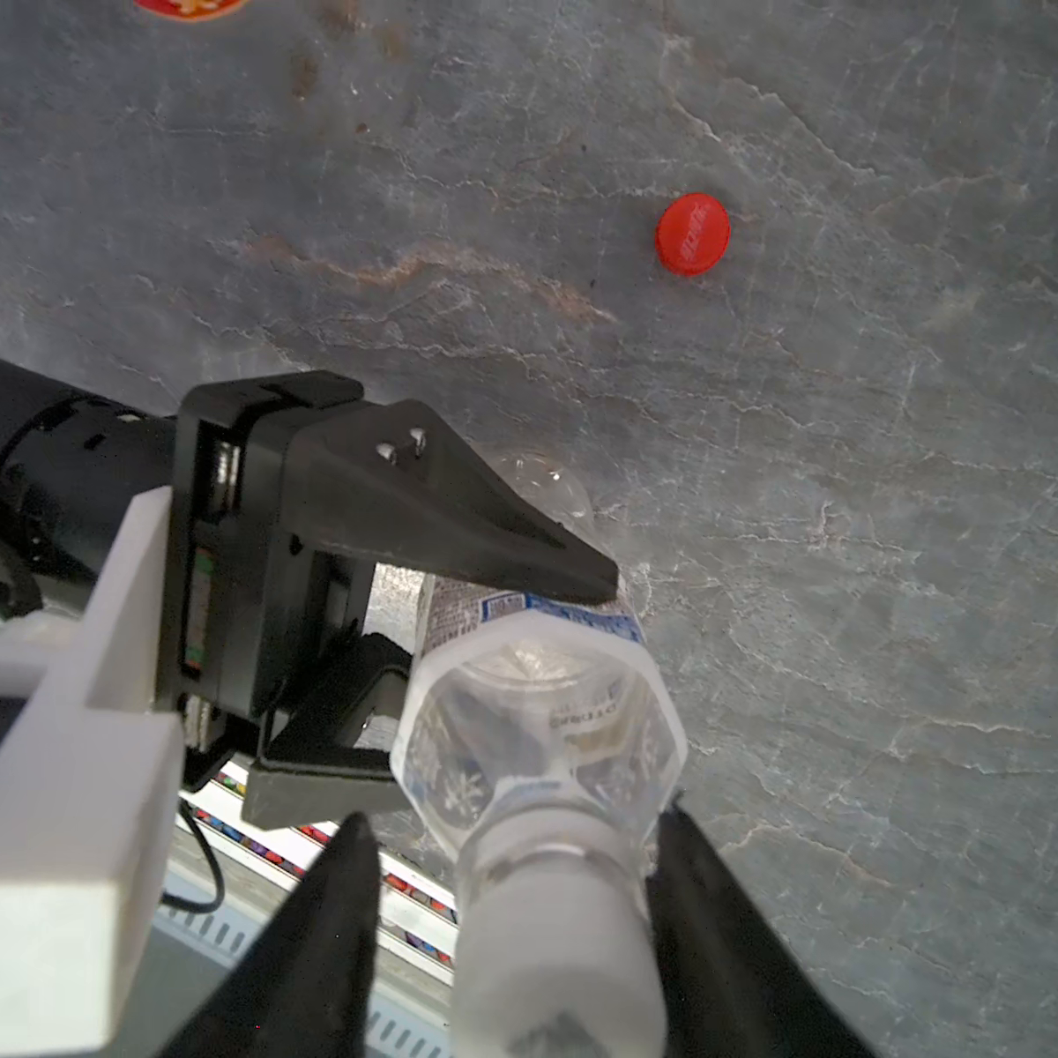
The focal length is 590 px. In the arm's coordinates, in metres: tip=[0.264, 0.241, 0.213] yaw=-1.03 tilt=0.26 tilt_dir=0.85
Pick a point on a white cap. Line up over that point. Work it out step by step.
White cap: at (550, 960)
Where the gripper would land: (515, 852)
Offset right in the image ≈ 0.006 m
Offset up in the image ≈ 0.004 m
Image right, in the arm's axes = (cos(yaw), sin(yaw)) = (cos(-1.03), sin(-1.03)) = (0.515, -0.857)
Image up, in the arm's axes = (-sin(yaw), cos(yaw)) = (0.857, 0.515)
Move = offset right * image right + offset up * image up = 0.006 * (0.515, -0.857) + 0.004 * (0.857, 0.515) = (0.007, -0.003) m
Target = tip + move = (0.264, 0.241) + (0.007, -0.003) = (0.271, 0.238) m
Distance to move = sqrt(0.007^2 + (-0.003)^2) = 0.008 m
Lined up to begin with (within 0.02 m)? 0.008 < 0.02, so yes
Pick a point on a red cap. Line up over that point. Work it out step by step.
Red cap: at (694, 233)
Where the gripper would land: (515, 852)
Offset right in the image ≈ 0.057 m
Offset up in the image ≈ 0.123 m
Image right, in the arm's axes = (cos(yaw), sin(yaw)) = (cos(-1.03), sin(-1.03)) = (0.515, -0.857)
Image up, in the arm's axes = (-sin(yaw), cos(yaw)) = (0.857, 0.515)
Move = offset right * image right + offset up * image up = 0.057 * (0.515, -0.857) + 0.123 * (0.857, 0.515) = (0.135, 0.014) m
Target = tip + move = (0.264, 0.241) + (0.135, 0.014) = (0.399, 0.255) m
Distance to move = sqrt(0.135^2 + 0.014^2) = 0.136 m
Lined up to begin with (within 0.02 m)? 0.136 >= 0.02, so no
